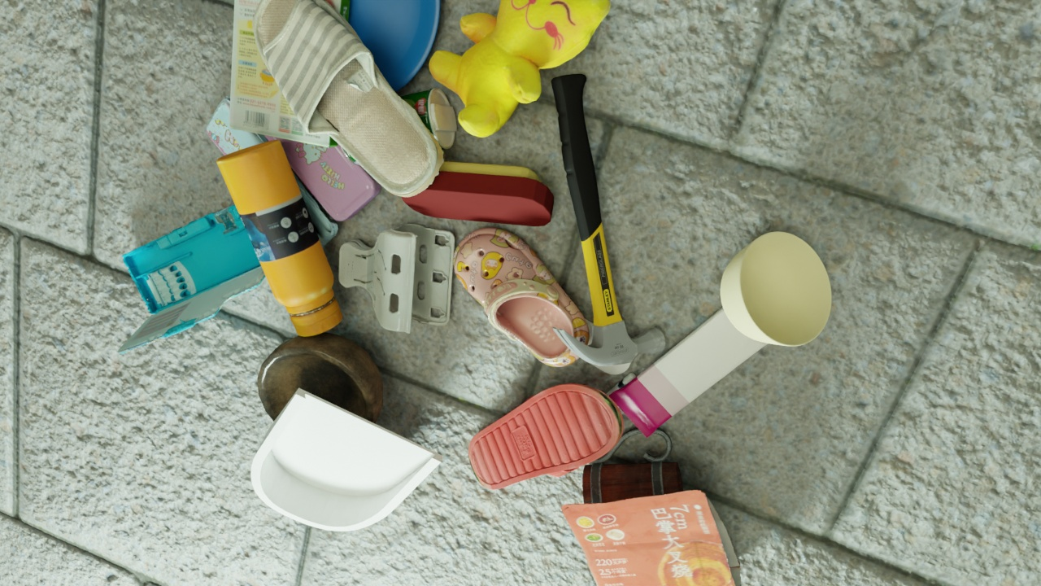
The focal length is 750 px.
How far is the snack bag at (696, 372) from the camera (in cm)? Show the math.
Edge pixels: (627, 417), (739, 330)
Physical span across the view ≈ 16.4 cm
Span in the image = √((739 − 627)² + (417 − 330)²) = 142 px
Depth = focal length × physical span / span in the image = 750 × 16.4 / 142 = 86.6 cm
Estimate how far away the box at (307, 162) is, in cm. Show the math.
Edge pixels: (215, 109), (367, 204)
Physical span across the view ≈ 22.0 cm
Span in the image = √((367 − 215)² + (204 − 109)²) = 179 px
Depth = focal length × physical span / span in the image = 750 × 22.0 / 179 = 92.2 cm
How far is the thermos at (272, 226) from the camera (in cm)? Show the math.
Edge pixels: (246, 148), (325, 333)
Physical span across the view ≈ 24.5 cm
Span in the image = √((325 − 246)² + (333 − 148)²) = 201 px
Depth = focal length × physical span / span in the image = 750 × 24.5 / 201 = 91.4 cm
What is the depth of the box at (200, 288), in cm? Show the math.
Edge pixels: (119, 349), (261, 279)
Physical span across the view ≈ 20.8 cm
Span in the image = √((261 − 119)² + (349 − 279)²) = 158 px
Depth = focal length × physical span / span in the image = 750 × 20.8 / 158 = 98.7 cm
